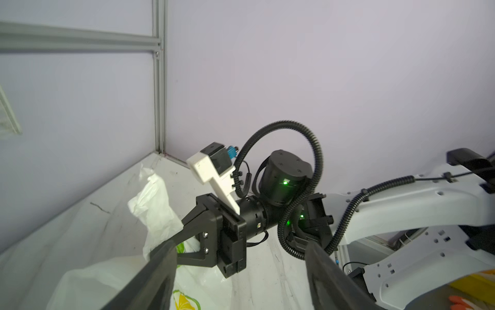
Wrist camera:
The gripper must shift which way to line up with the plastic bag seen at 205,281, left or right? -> left
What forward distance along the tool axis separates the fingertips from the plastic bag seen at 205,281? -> approx. 7.7 centimetres
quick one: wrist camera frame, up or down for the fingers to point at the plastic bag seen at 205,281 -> down
